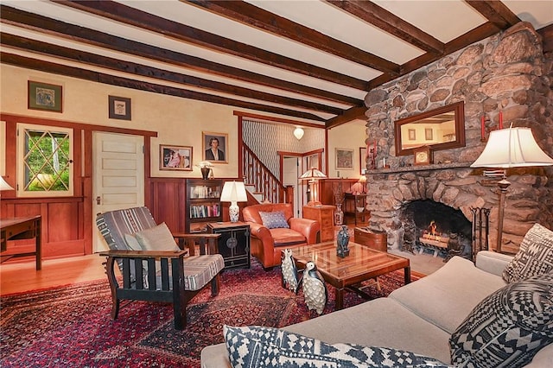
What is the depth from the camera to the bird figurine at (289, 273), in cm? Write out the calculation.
Edges: (288, 248), (292, 292)
True size across the view ≈ 37.7 cm
Size in pixels = √((292 − 288)² + (292 − 248)²) = 44 px
Focal length ≈ 240 px
Distance from the camera = focal length × true size ÷ size in pixels = 240 × 37.7 ÷ 44 = 205.6 cm
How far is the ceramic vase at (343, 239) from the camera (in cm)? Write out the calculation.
Edges: (343, 225), (342, 258)
True size across the view ≈ 31.9 cm
Size in pixels = √((343 − 342)² + (258 − 225)²) = 33 px
Distance from the camera = focal length × true size ÷ size in pixels = 240 × 31.9 ÷ 33 = 232.0 cm
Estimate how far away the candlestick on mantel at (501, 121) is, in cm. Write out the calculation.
Edges: (500, 111), (501, 129)
True size across the view ≈ 17.5 cm
Size in pixels = √((501 − 500)² + (129 − 111)²) = 18 px
Distance from the camera = focal length × true size ÷ size in pixels = 240 × 17.5 ÷ 18 = 233.3 cm
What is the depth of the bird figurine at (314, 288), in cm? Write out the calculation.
Edges: (309, 261), (320, 315)
True size across the view ≈ 40.6 cm
Size in pixels = √((320 − 309)² + (315 − 261)²) = 55 px
Distance from the camera = focal length × true size ÷ size in pixels = 240 × 40.6 ÷ 55 = 177.2 cm
